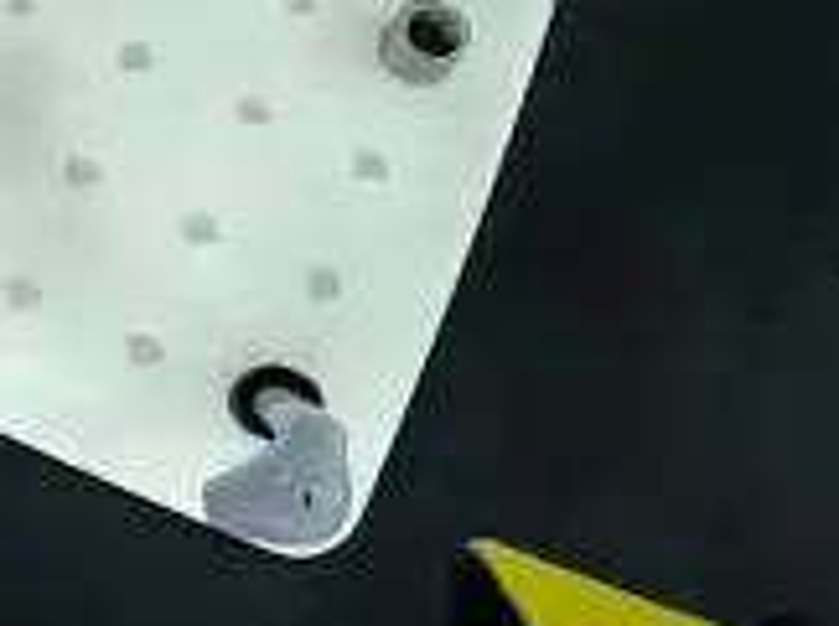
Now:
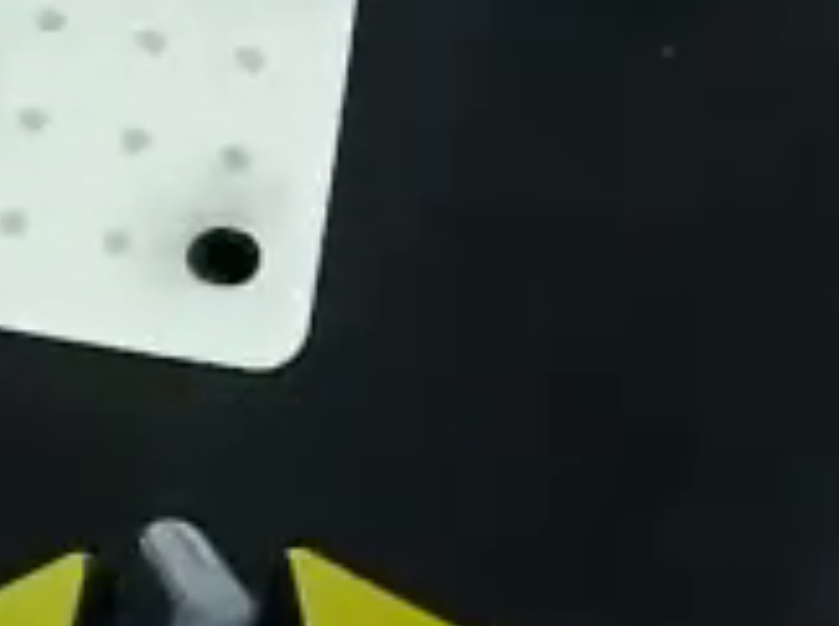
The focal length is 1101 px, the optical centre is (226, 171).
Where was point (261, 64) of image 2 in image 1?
[380, 172]
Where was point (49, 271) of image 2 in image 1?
[52, 365]
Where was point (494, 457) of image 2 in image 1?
out of view
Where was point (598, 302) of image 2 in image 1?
[713, 554]
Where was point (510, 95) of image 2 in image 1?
[668, 282]
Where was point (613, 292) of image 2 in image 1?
[734, 545]
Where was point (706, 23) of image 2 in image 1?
out of view
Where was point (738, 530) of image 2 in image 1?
out of view
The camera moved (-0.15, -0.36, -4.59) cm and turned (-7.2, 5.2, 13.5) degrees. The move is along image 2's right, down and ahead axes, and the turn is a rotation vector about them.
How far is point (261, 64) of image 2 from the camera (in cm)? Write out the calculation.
Match in image 1: (380, 172)
Lens distortion: small
Corrected for the turn = (380, 172) rotated by (7.2, -5.2, -13.5) degrees = (261, 10)
Disparity in y = 10 - 64 = -54 px
Pixels from centre = 10 - 171 = -161 px
Depth = (focal length × move down - pixels from centre × move ahead) / disparity = (1101 × (-0.36) - (-161) × (-4.59)) / (-54) = (-396.36 - 738.99) / (-54) = -1135.35 / (-54) = 21.0 cm
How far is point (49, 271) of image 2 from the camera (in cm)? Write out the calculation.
Match in image 1: (52, 365)
Lens distortion: small
Corrected for the turn = (52, 365) rotated by (7.2, -5.2, -13.5) degrees = (-13, 275)
Disparity in x = -13 - 49 = -62 px
Pixels from centre = -13 - 226 = -239 px
Depth = (focal length × move right - pixels from centre × move ahead) / disparity = (1101 × (-0.15) - (-239) × (-4.59)) / (-62) = (-165.15 - 1097.01) / (-62) = -1262.16 / (-62) = 20.4 cm
